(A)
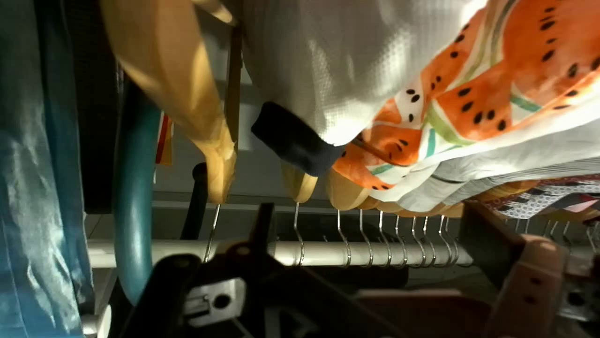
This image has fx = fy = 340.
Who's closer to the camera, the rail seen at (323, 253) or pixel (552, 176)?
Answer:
Pixel (552, 176)
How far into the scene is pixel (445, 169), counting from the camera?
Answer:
26.7 cm
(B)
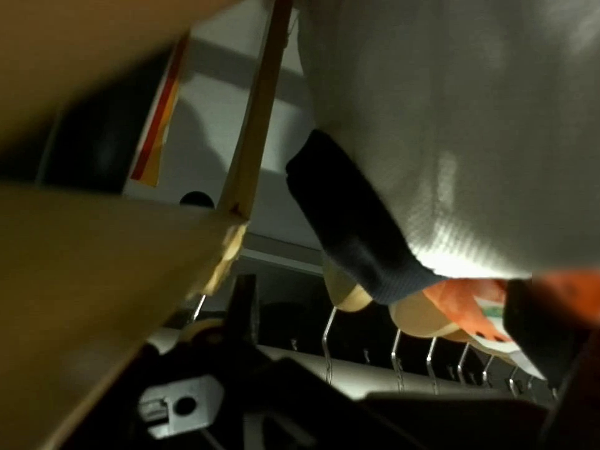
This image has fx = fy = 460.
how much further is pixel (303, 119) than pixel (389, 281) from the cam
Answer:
27.8 cm
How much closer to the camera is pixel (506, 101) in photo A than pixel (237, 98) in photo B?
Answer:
24.9 cm
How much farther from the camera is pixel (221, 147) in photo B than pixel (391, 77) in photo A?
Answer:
32.2 cm
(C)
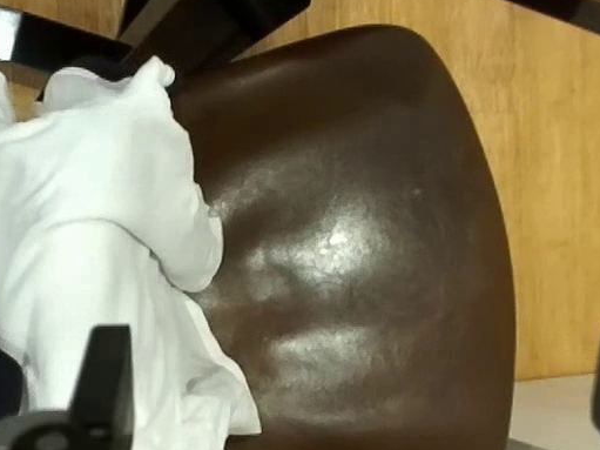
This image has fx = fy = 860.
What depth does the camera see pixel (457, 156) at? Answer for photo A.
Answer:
24.2 cm
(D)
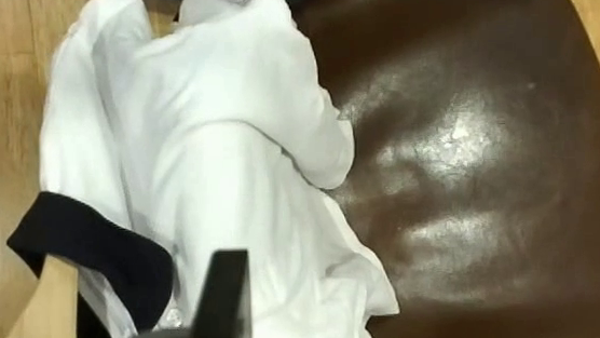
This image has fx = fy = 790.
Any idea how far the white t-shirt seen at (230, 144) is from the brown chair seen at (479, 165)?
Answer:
53.9 cm
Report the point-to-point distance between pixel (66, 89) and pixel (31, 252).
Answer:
11.4 cm
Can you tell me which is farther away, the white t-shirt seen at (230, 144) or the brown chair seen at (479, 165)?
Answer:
The brown chair
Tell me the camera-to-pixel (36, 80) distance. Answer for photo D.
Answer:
130.0 cm
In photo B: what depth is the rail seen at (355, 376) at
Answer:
29.0 cm
